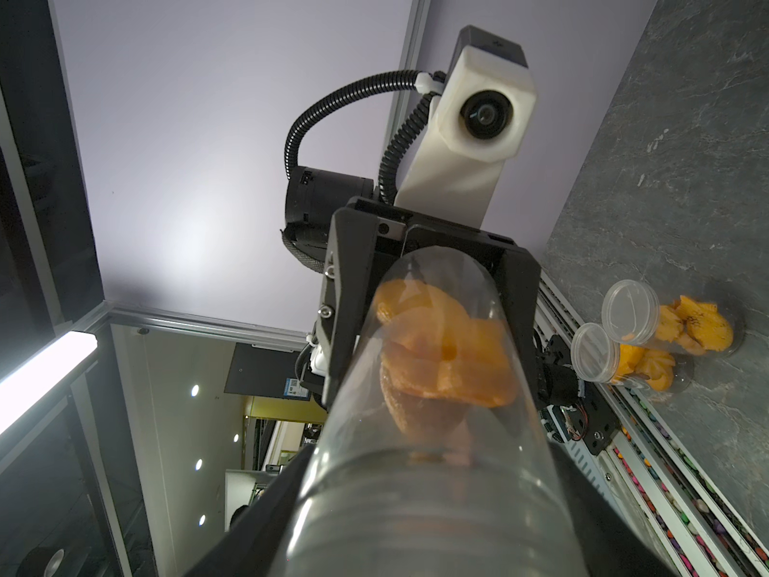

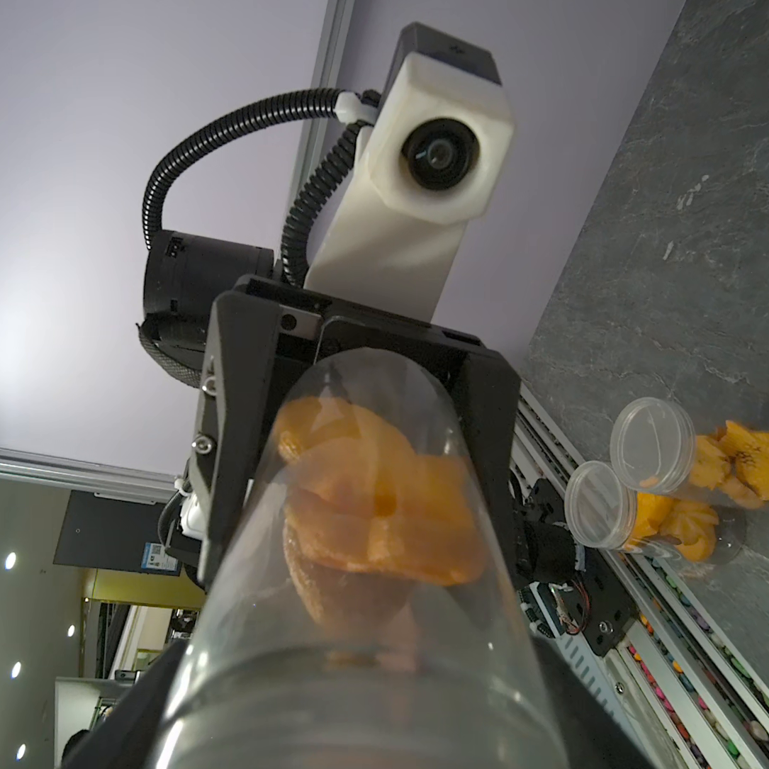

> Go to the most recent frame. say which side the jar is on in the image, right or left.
Right
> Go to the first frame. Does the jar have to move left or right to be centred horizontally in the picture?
Left
